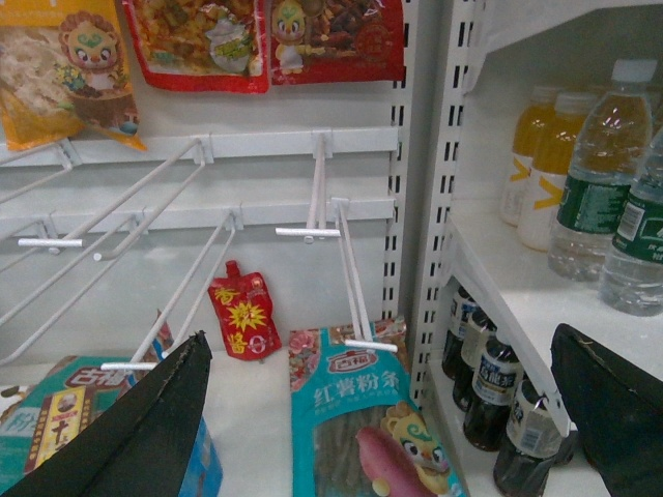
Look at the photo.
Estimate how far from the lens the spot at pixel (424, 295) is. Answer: 71.2 cm.
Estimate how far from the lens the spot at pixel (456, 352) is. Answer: 68.3 cm.
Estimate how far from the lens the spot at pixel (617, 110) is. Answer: 38.5 cm.
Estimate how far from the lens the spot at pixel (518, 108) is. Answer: 55.9 cm.
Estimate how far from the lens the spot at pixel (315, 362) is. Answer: 65.9 cm.
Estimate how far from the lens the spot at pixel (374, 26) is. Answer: 44.0 cm.
